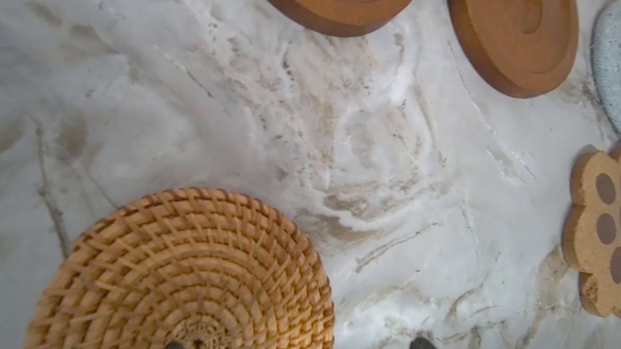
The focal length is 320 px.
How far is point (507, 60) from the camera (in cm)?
18.1
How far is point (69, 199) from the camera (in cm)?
10.5
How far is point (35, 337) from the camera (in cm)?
9.6
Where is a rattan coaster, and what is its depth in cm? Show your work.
Position in the image: (196, 268)
Edge pixels: (34, 318), (333, 318)
Apparent size = 333 - 34 = 299 px
True size ≈ 10.3 cm
Distance = focal length * true size / apparent size = 320 * 10.3 / 299 = 11.0 cm
